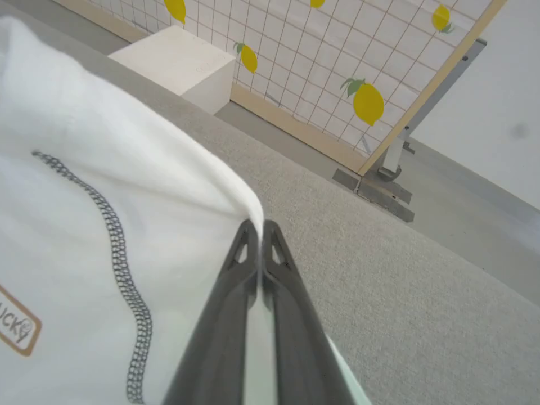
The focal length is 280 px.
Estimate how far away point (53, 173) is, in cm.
16.0
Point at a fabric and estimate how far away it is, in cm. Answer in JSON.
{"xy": [1, 225], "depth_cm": 15.6}
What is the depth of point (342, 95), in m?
0.67
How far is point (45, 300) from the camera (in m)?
0.15
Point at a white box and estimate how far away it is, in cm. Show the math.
Position in the image: (176, 62)
Opposite edges: (141, 39), (230, 90)
Span in the image = sqrt((230 - 141)**2 + (90 - 39)**2) = 103 px
Actual span ~ 27.1 cm
Depth = focal length * actual span / span in the image = 280 * 27.1 / 103 = 73.7 cm
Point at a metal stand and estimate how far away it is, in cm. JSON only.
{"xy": [395, 163], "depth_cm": 74.9}
